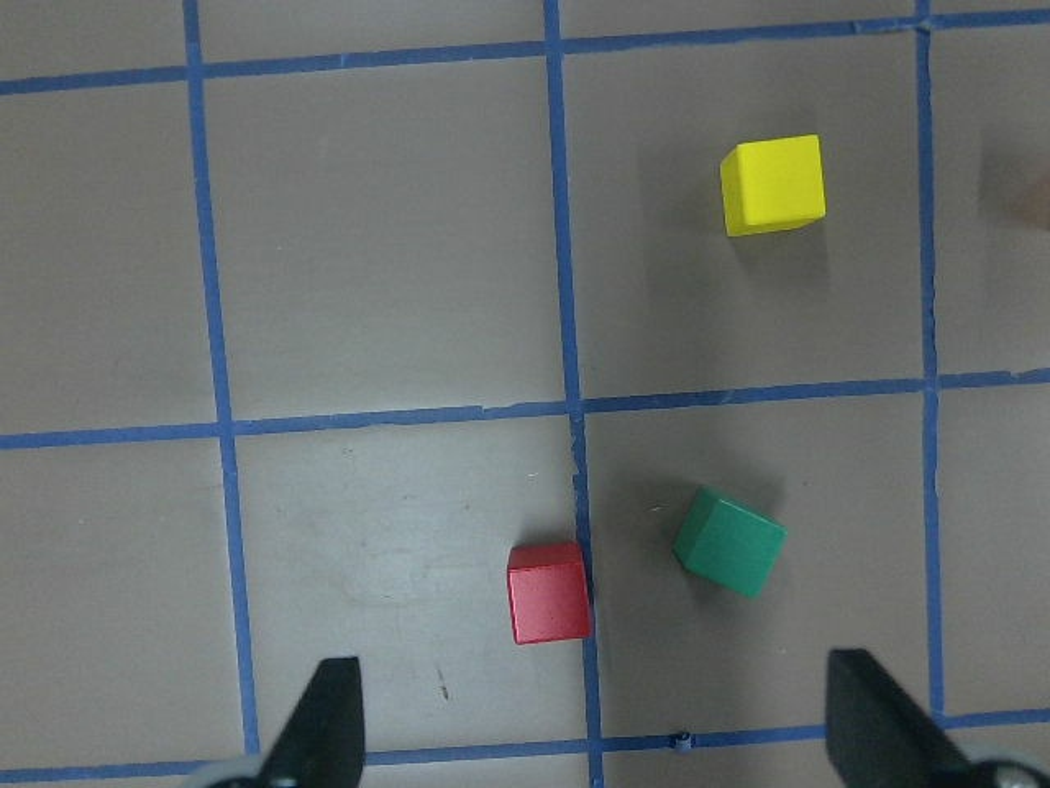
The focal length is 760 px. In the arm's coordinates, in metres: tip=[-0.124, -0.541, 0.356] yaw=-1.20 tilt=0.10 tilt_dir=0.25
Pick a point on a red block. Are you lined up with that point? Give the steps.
Red block: pixel (545, 573)
Going straight down, the gripper lands at: (546, 474)
Gap right in the picture ≈ -0.002 m
Gap up in the picture ≈ -0.056 m
Picture right, in the arm's axes = (cos(yaw), sin(yaw)) = (cos(-1.20), sin(-1.20)) = (0.362, -0.932)
Picture up, in the arm's axes = (-sin(yaw), cos(yaw)) = (0.932, 0.362)
Move = gap right · picture right + gap up · picture up = -0.002 · (0.362, -0.932) + (-0.056) · (0.932, 0.362) = (-0.053, -0.018) m
Goal = tip + move = (-0.124, -0.541) + (-0.053, -0.018) = (-0.177, -0.559) m
Length of the move = √((-0.053)² + (-0.018)²) = 0.056 m
Lined up (within 0.02 m)? 0.056 ≥ 0.02, so no
